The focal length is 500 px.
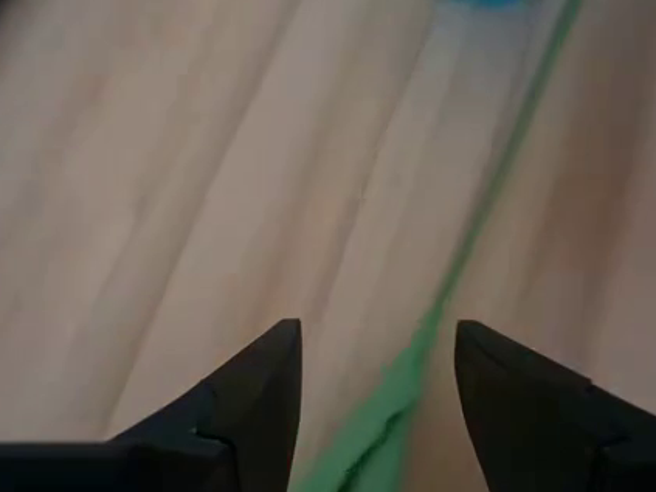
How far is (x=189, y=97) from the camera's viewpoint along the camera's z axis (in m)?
0.20

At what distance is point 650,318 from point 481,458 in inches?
3.82

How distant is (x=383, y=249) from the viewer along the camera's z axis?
0.562 ft

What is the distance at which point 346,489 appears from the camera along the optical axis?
0.497ft

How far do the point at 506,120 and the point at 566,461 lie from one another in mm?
140

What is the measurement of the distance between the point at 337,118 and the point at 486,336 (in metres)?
0.12

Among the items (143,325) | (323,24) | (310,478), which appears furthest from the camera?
(323,24)

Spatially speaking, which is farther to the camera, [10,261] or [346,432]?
[10,261]

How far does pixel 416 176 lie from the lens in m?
0.18

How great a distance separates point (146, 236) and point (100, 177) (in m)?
0.03

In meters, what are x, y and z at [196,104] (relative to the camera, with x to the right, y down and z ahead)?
(-0.051, -0.055, 0.197)

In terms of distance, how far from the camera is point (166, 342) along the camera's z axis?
6.79 inches

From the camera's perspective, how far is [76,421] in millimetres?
169

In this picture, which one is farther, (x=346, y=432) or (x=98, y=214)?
(x=98, y=214)

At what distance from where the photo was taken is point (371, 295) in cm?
16.7

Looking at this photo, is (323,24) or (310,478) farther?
(323,24)

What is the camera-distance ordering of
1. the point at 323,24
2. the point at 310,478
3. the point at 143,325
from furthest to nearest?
the point at 323,24
the point at 143,325
the point at 310,478

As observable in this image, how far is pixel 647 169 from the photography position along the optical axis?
16.6 centimetres

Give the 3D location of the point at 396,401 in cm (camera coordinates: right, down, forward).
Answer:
(2.2, 4.9, 15.7)

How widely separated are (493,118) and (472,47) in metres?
0.03

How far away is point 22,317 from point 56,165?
0.196 feet

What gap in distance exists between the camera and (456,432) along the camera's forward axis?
0.15 m

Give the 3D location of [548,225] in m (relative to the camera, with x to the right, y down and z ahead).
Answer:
(0.074, -0.007, 0.166)
